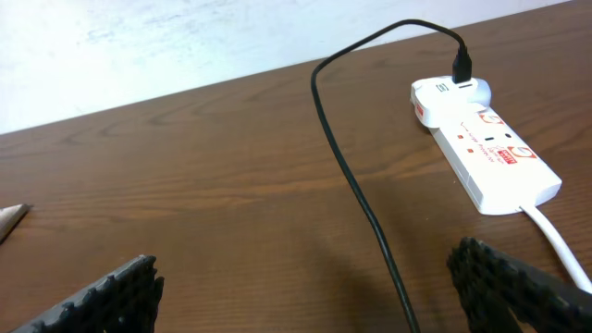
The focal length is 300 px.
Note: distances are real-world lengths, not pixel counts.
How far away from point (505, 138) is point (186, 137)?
0.425 metres

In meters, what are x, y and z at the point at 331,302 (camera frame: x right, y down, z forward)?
(0.030, 0.107, 0.233)

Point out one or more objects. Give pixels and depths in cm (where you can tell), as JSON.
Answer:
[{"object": "cable", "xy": [356, 185]}, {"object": "socket", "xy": [486, 147], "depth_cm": 27.9}]

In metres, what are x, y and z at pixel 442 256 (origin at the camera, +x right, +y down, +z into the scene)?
(0.118, 0.073, 0.237)

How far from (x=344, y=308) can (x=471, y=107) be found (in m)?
0.230

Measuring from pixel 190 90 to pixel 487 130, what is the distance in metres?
0.540

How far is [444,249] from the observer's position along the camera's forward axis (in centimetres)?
24.1

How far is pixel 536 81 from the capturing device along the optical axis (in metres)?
0.372

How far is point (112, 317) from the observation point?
0.258 ft

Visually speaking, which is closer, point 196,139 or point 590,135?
point 590,135

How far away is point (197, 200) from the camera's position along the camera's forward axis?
14.33 inches

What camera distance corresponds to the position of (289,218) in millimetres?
306

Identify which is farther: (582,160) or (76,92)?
(76,92)

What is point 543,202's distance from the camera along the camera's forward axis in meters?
0.249

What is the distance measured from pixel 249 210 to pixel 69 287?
202mm

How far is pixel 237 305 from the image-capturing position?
0.251m

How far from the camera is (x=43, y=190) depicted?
473 mm

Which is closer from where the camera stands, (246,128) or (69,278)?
(69,278)
